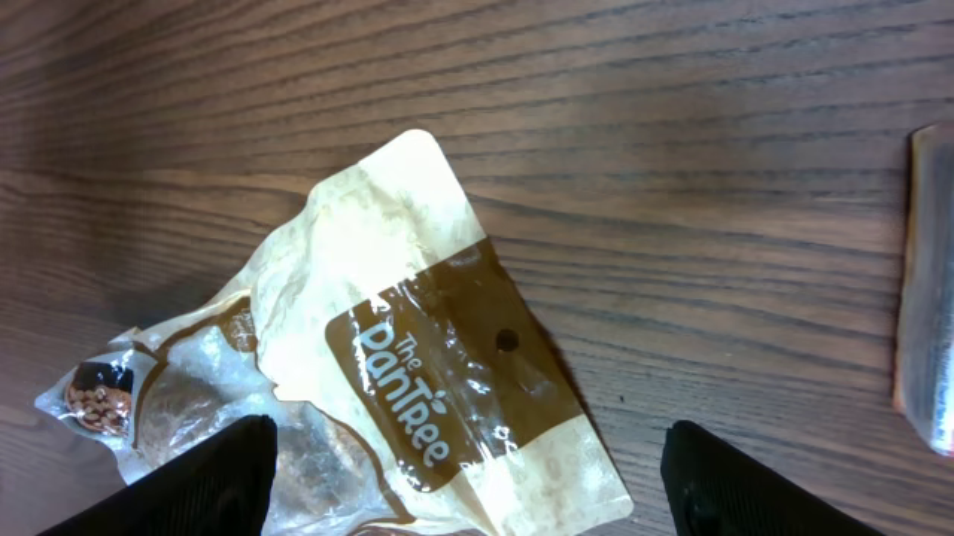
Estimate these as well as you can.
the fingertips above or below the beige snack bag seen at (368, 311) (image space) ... below
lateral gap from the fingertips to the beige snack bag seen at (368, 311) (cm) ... 3.5 left
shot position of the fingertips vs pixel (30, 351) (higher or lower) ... lower
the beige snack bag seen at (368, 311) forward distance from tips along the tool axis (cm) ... 7.0
